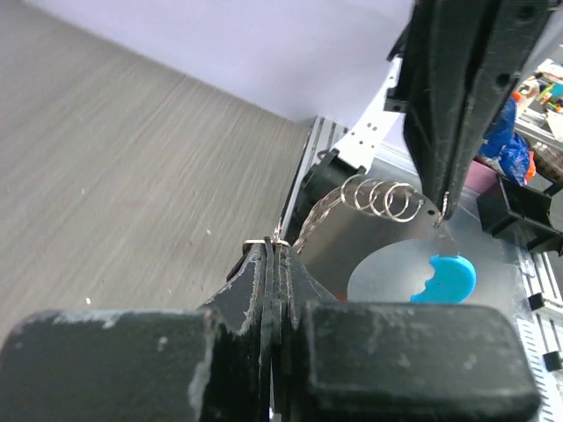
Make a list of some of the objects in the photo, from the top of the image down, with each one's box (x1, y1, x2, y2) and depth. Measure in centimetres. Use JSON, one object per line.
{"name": "blue plastic object", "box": [499, 132, 531, 186], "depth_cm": 73.3}
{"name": "black plastic box", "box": [477, 175, 563, 256], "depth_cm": 68.0}
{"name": "blue plastic object", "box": [410, 256, 477, 304], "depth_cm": 21.7}

